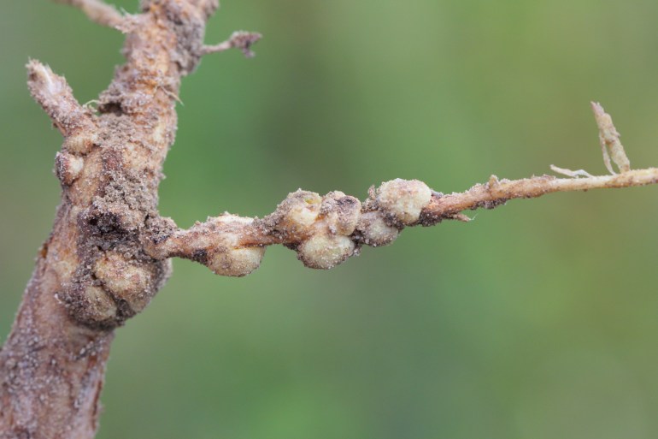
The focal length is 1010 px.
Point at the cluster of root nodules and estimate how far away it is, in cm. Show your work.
Position in the image: (301, 228)
Endpoints: (155, 256), (429, 202)
Span in pixels = √((429 - 155)² + (256 - 202)²) = 279 px
Actual span ≈ 2.0 cm
Distance = focal length · actual span / span in pixels = 1010 · 2.0 / 279 = 7.2 cm
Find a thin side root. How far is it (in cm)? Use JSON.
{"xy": [236, 44], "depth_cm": 8.9}
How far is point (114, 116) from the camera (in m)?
0.08
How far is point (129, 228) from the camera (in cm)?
7.4
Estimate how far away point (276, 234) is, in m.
0.07
